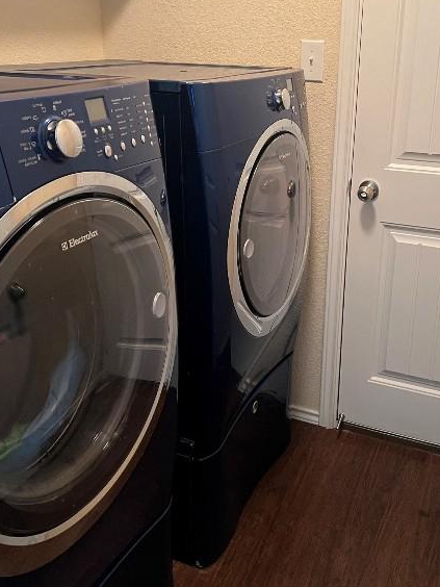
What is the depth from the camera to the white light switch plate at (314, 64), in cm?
177.8
